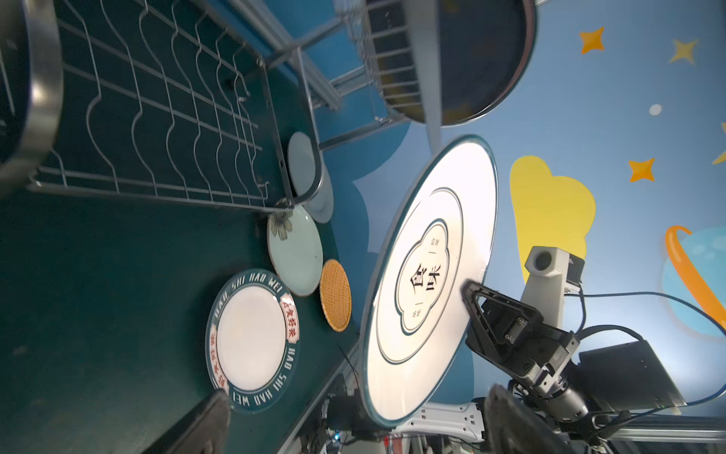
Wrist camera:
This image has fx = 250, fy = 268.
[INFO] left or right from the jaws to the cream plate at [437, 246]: Right
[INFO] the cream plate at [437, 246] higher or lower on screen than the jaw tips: Higher
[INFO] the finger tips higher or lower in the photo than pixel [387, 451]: Higher
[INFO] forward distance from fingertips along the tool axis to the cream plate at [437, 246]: 11.9 centimeters
